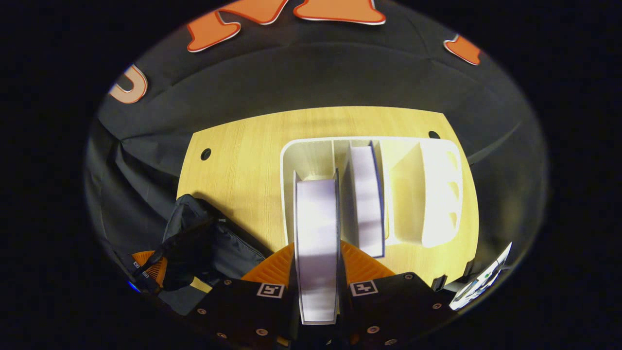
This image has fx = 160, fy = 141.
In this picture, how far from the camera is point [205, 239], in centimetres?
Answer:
33.1
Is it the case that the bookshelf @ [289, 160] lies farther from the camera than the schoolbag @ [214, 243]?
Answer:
No
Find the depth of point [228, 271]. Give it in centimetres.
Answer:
33.5
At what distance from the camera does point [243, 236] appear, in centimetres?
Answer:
37.3
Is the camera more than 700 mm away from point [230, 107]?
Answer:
No
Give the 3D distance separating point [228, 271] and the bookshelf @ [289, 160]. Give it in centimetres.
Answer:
41.1
